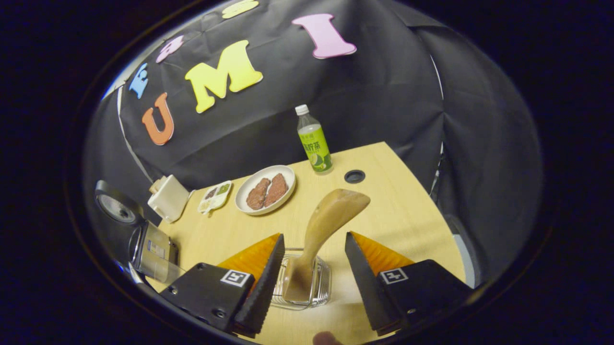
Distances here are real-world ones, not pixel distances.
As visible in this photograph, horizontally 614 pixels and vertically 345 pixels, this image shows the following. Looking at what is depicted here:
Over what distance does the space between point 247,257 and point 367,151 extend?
0.446m

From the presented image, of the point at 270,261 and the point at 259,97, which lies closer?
the point at 270,261

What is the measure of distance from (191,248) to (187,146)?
1.908 ft

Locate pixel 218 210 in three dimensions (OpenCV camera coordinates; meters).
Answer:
(-0.304, 0.134, 0.451)

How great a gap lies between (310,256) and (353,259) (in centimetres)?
3.9

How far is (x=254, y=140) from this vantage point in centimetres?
63.6

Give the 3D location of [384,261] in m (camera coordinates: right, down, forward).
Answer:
(0.055, 0.070, 0.083)

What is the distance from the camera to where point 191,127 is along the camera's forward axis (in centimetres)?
55.8

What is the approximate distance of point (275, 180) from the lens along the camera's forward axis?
1.499ft

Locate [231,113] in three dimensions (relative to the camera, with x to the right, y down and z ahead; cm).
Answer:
(-33.2, -30.5, 55.8)

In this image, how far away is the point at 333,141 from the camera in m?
0.639

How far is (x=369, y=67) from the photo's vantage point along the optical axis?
43.1cm

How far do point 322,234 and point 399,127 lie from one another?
69.4cm

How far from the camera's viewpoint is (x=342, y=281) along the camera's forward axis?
181 mm

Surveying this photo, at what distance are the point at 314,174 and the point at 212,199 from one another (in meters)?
0.399

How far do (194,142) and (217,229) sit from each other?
1.745 ft

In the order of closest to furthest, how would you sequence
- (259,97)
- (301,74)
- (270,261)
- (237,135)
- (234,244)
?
1. (270,261)
2. (234,244)
3. (301,74)
4. (259,97)
5. (237,135)

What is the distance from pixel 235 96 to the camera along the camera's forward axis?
51.6 cm

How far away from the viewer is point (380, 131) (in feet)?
1.968

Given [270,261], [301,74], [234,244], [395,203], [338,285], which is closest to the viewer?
[270,261]

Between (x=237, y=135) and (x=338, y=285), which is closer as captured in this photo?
(x=338, y=285)

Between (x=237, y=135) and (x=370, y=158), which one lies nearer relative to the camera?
(x=370, y=158)

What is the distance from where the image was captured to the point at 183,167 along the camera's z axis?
0.667 metres
